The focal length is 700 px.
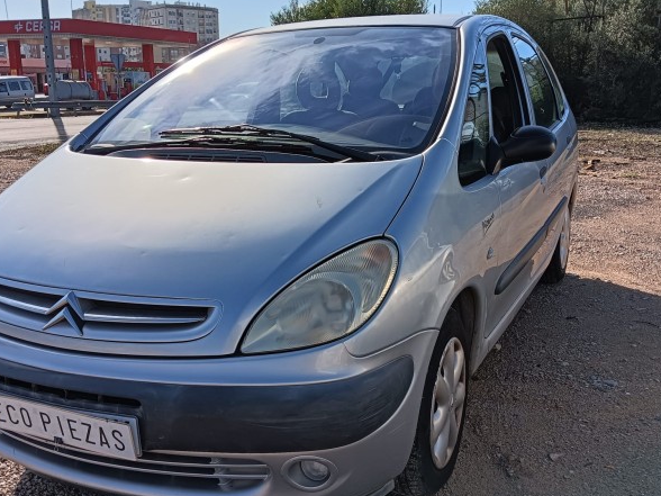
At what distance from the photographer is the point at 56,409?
1.86m

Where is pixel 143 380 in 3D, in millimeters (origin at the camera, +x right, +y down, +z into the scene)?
(-477, 339, 1779)

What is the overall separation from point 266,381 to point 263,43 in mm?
2147

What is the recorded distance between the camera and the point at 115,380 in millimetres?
1797

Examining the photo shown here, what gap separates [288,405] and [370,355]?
255 millimetres

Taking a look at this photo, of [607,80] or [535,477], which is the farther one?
[607,80]

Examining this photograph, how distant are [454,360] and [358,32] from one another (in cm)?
170

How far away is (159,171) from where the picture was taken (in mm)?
2486

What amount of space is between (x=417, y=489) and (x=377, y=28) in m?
2.10

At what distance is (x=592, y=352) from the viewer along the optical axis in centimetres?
365

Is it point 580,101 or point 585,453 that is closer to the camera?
point 585,453

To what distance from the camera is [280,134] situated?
2705 mm

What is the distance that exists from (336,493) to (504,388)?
61.7 inches

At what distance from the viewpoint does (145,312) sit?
6.19 feet

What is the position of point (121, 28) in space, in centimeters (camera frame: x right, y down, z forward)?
(-1206, -1267, 4142)

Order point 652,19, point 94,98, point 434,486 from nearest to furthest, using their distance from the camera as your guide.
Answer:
point 434,486 → point 652,19 → point 94,98

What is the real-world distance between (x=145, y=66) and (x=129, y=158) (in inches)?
1836

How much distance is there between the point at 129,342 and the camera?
1.84m

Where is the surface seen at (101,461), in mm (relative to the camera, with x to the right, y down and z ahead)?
(-639, 598, 1943)

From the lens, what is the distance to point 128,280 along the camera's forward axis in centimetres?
192

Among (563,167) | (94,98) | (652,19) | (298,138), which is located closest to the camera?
(298,138)

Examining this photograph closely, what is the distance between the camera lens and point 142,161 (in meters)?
2.60
